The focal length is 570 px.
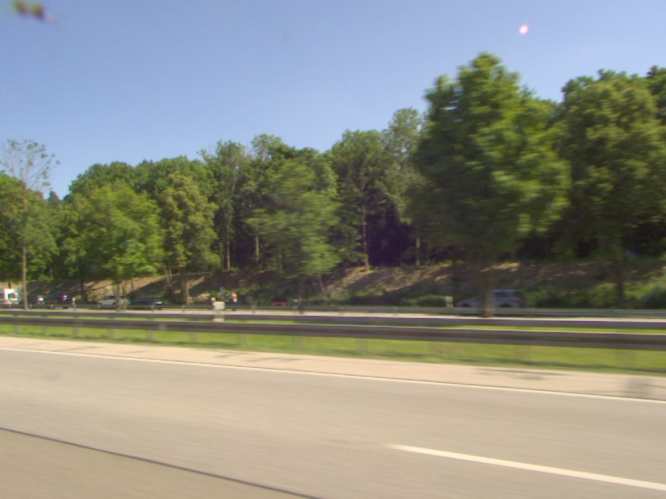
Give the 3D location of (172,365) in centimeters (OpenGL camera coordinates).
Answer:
(-343, -239, -1201)

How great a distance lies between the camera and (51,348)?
16.0 metres

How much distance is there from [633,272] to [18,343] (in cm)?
4409

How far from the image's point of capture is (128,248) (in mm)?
37317

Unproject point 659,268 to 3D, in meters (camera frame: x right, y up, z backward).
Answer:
(26.02, -1.47, -44.96)

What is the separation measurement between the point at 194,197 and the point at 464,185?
163 feet

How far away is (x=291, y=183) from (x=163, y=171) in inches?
1887

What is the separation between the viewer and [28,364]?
473 inches

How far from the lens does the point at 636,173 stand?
3395 centimetres

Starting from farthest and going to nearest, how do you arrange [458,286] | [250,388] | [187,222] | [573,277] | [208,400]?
[187,222]
[458,286]
[573,277]
[250,388]
[208,400]

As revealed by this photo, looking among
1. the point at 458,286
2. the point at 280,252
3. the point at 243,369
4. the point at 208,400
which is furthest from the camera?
the point at 458,286

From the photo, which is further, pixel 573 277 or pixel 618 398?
pixel 573 277

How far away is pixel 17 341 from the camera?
18.1m

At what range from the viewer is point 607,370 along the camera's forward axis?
10.6 m

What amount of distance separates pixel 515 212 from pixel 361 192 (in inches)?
1788

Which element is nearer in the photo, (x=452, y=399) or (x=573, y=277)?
(x=452, y=399)

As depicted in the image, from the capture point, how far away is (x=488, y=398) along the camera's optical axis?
8025 mm

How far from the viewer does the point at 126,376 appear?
1031cm

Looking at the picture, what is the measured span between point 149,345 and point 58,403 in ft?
31.3

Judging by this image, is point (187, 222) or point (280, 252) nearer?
point (280, 252)

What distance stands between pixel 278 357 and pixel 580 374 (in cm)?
670

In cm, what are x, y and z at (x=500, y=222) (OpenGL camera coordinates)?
(666, 100, -2255)

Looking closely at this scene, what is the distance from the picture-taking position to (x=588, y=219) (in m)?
39.6
